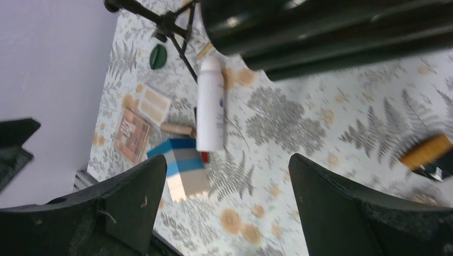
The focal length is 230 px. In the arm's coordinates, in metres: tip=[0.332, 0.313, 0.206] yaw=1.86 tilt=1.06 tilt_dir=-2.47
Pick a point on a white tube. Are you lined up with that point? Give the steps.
White tube: pixel (210, 106)
Spot straight below the gripper: (310, 151)
Gap right in the image: about -0.141 m
Gap up in the image: about 0.070 m
Image right, in the arm's axes = (cos(yaw), sin(yaw)) = (cos(1.86), sin(1.86)) = (-0.285, 0.958)
Image up, in the arm's axes = (-sin(yaw), cos(yaw)) = (-0.958, -0.285)
Move = gap right * image right + gap up * image up = -0.141 * (-0.285, 0.958) + 0.070 * (-0.958, -0.285) = (-0.027, -0.155) m
New position = tip + move = (0.332, 0.313) + (-0.027, -0.155) = (0.305, 0.158) m
Length of the move = sqrt((-0.027)^2 + (-0.155)^2) = 0.157 m
Lined up (within 0.02 m)? 0.157 >= 0.02, so no
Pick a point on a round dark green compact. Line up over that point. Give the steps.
Round dark green compact: pixel (157, 56)
Spot straight below the gripper: (310, 151)
Gap right in the image: about -0.300 m
Gap up in the image: about 0.196 m
Image right, in the arm's axes = (cos(yaw), sin(yaw)) = (cos(1.86), sin(1.86)) = (-0.285, 0.958)
Image up, in the arm's axes = (-sin(yaw), cos(yaw)) = (-0.958, -0.285)
Move = gap right * image right + gap up * image up = -0.300 * (-0.285, 0.958) + 0.196 * (-0.958, -0.285) = (-0.102, -0.343) m
New position = tip + move = (0.332, 0.313) + (-0.102, -0.343) = (0.230, -0.030) m
Length of the move = sqrt((-0.102)^2 + (-0.343)^2) = 0.358 m
Lined up before the move (within 0.02 m)? 0.358 >= 0.02, so no
